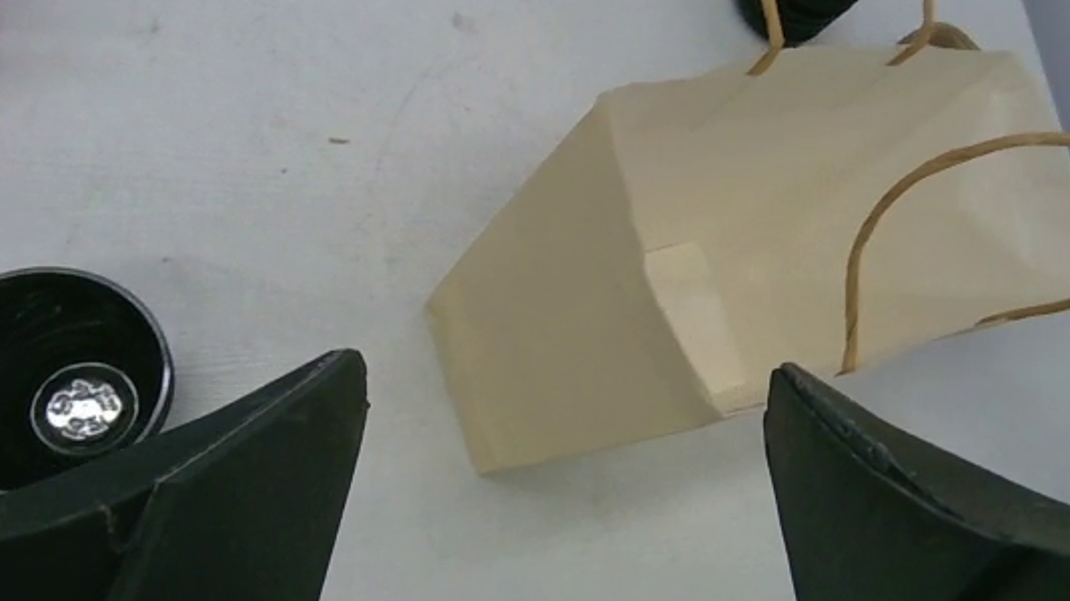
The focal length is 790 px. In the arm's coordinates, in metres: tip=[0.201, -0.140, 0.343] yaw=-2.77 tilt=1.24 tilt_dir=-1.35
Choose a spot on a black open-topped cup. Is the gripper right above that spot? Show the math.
Black open-topped cup: pixel (53, 379)
Spot straight below the gripper: (352, 485)
Error right in the picture ≈ -0.149 m
Error up in the picture ≈ 0.043 m
Picture right, in the arm's axes = (cos(yaw), sin(yaw)) = (cos(-2.77), sin(-2.77)) = (-0.932, -0.363)
Picture up, in the arm's axes = (-sin(yaw), cos(yaw)) = (0.363, -0.932)
Move = error right · picture right + error up · picture up = -0.149 · (-0.932, -0.363) + 0.043 · (0.363, -0.932) = (0.154, 0.014) m
New position = tip + move = (0.201, -0.140) + (0.154, 0.014) = (0.355, -0.126) m
Distance to move = √(0.154² + 0.014²) = 0.155 m
Lined up (within 0.02 m)? 0.155 ≥ 0.02, so no
